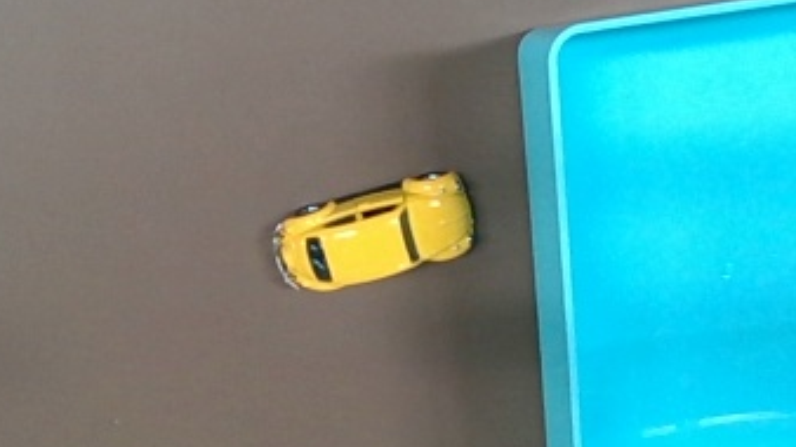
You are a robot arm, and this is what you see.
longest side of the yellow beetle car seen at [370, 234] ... 10.9 cm
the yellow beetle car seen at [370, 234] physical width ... 4.7 cm
